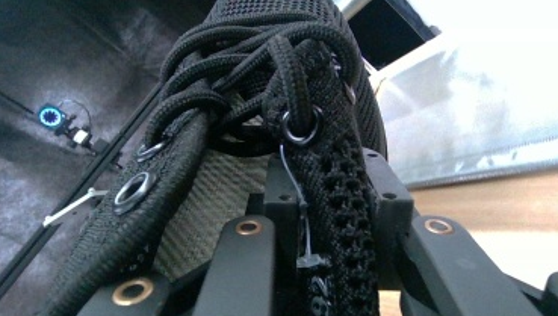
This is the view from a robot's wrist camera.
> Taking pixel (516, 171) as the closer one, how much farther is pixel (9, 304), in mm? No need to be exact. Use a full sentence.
Subtracting the depth of pixel (516, 171) from that of pixel (9, 304) gives 826 mm.
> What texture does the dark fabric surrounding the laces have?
The fabric has a coarse, woven texture with a mesh-like pattern.
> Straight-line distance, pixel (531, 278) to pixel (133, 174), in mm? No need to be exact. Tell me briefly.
Straight-line distance, pixel (531, 278) to pixel (133, 174): 251 mm.
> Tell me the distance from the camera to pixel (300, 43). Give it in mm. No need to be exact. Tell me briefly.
Pixel (300, 43) lies at roughly 92 mm from the camera.
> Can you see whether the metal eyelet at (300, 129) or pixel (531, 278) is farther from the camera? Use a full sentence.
Between the metal eyelet at (300, 129) and pixel (531, 278), the one lying at greater depth is pixel (531, 278).
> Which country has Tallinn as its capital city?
Estonia
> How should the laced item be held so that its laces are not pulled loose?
Grip the fabric, not the laces.
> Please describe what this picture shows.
The picture shows a close view of a black laced fabric item, apparently a shoe, with metal eyelets, and dark gripper parts at the bottom edge.
